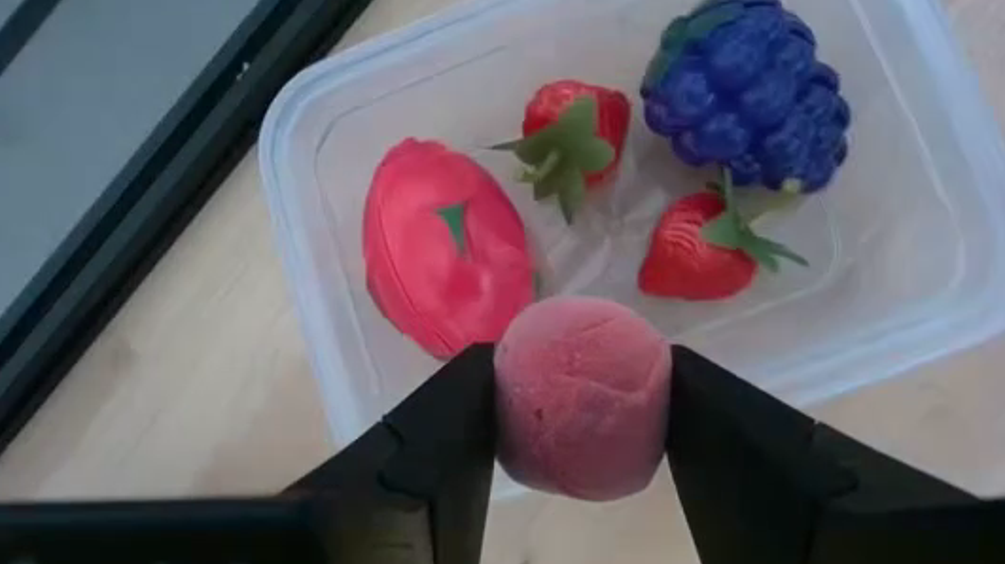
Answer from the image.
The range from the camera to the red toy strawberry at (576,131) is 6.9 inches.
